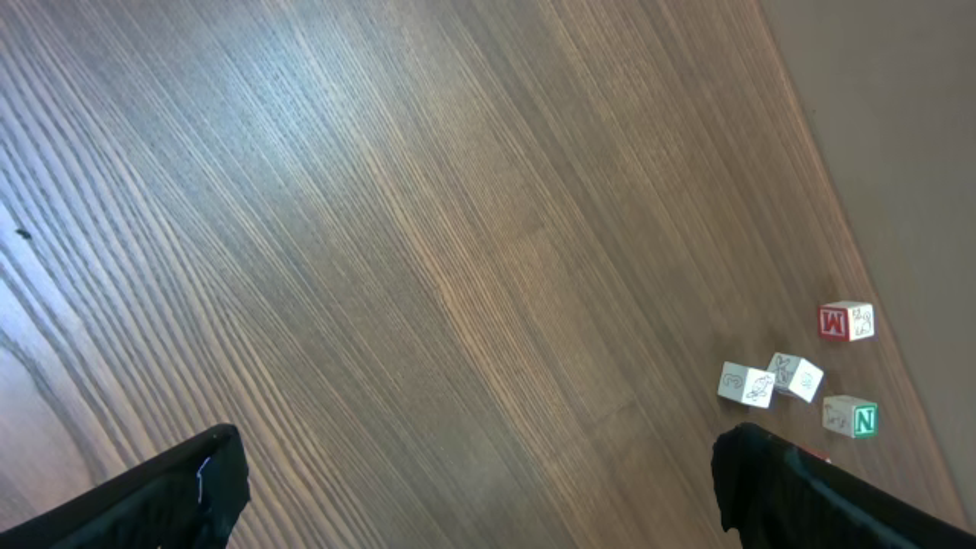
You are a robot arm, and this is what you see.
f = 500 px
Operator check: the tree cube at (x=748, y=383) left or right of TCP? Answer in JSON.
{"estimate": "right"}

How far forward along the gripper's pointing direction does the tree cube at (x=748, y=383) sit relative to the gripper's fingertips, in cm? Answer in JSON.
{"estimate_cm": 25.8}

